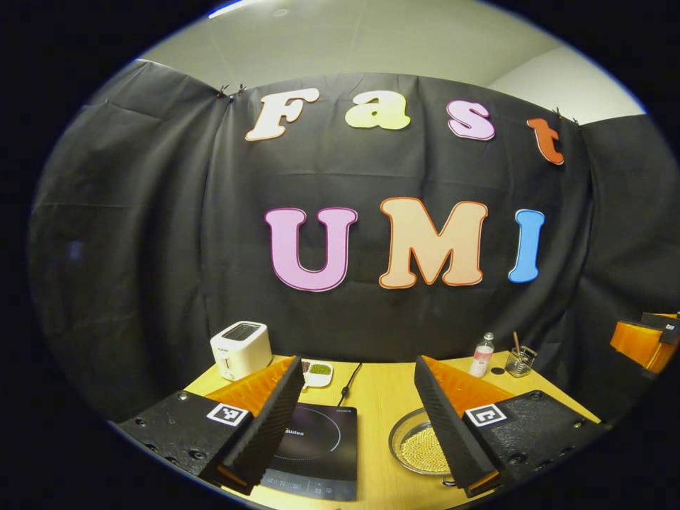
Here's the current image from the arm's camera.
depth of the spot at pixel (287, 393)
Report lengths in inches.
approximately 4.0 inches
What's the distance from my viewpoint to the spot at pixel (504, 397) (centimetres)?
approximately 6.4 centimetres
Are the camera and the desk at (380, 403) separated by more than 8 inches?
yes
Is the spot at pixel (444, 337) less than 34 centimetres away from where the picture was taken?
no
